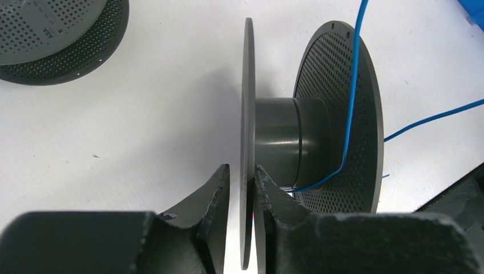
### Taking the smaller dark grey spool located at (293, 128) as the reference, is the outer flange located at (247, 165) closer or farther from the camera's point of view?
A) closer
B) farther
A)

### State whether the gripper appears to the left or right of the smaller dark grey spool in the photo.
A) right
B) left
B)

